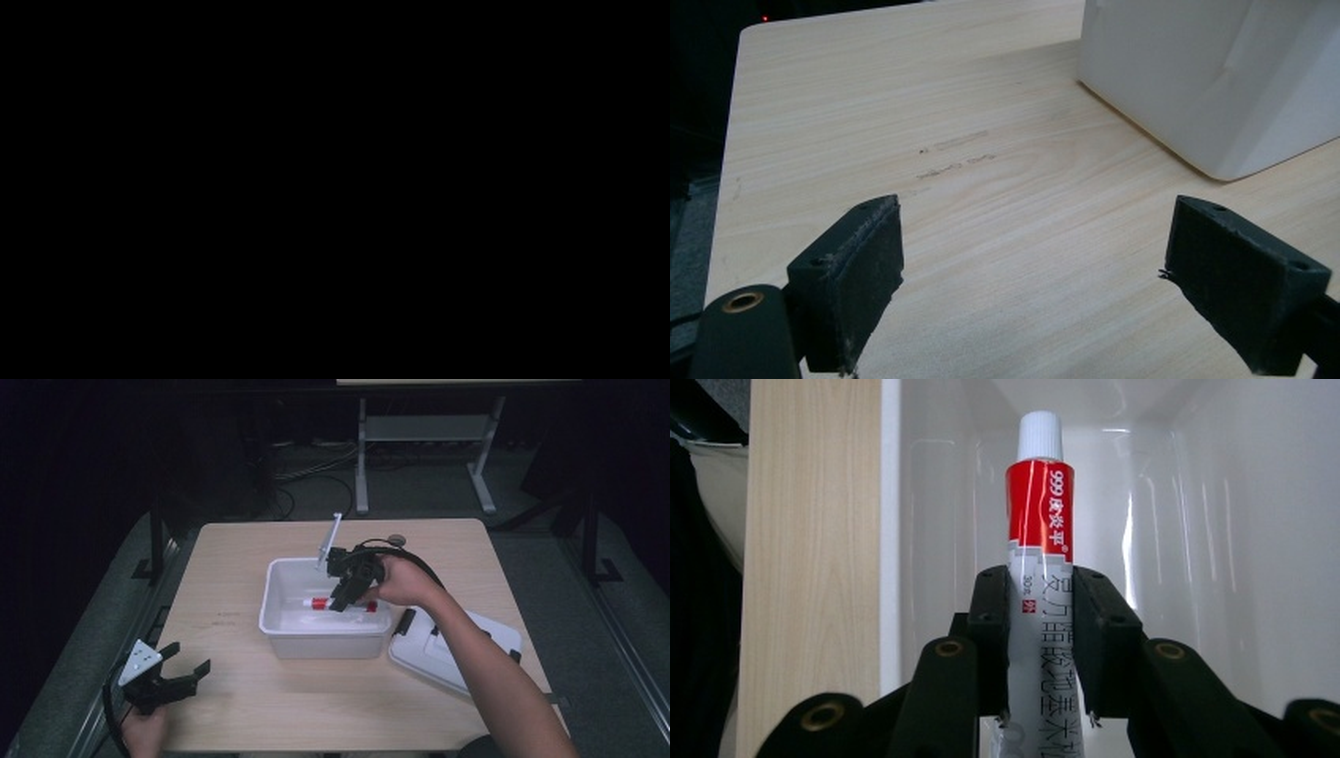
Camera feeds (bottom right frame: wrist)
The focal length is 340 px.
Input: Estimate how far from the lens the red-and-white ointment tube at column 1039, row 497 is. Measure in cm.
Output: 10.4 cm.
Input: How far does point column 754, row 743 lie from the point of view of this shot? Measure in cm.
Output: 24.5 cm.
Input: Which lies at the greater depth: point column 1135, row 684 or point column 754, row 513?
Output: Point column 754, row 513.
